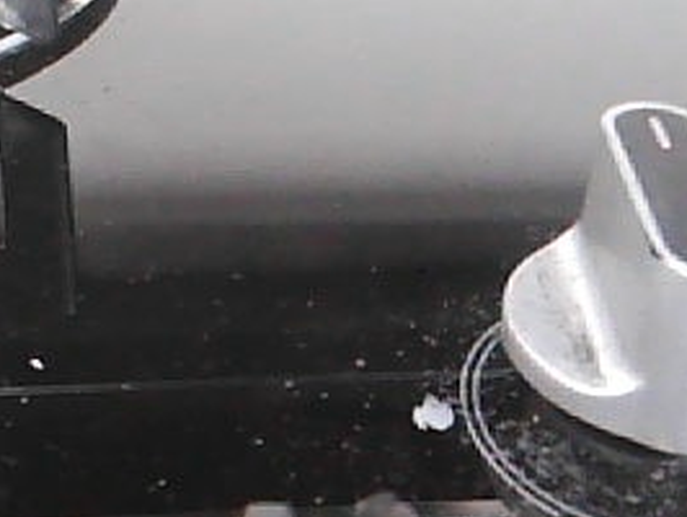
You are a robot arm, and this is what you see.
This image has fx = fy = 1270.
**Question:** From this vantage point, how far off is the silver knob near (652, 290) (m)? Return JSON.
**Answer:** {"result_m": 0.169}

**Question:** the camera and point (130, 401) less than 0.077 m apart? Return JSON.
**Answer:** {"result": false}

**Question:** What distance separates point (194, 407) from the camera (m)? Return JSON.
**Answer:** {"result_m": 0.192}

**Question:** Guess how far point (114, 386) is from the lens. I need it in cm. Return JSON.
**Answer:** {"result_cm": 19.5}

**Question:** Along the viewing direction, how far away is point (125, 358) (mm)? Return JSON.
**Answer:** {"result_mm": 201}

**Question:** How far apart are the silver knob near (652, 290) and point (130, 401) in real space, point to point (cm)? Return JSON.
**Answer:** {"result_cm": 7.9}

